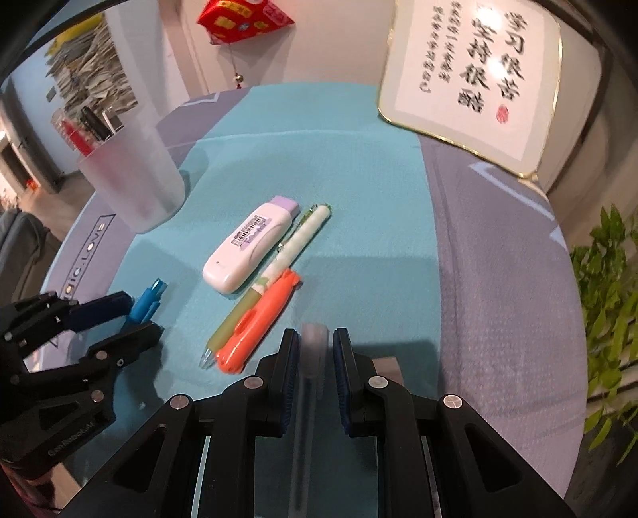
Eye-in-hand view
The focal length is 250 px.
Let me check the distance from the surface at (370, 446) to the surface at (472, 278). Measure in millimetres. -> Straight line: 117 millimetres.
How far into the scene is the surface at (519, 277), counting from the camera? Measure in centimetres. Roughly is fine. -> Approximately 13 centimetres.
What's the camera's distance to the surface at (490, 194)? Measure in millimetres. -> It's roughly 170 millimetres from the lens.
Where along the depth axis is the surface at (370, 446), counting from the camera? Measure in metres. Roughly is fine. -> The depth is 0.10 metres.
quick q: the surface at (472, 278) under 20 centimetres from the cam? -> yes
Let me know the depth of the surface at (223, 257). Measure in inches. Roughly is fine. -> The camera is 5 inches from the surface at (223, 257).
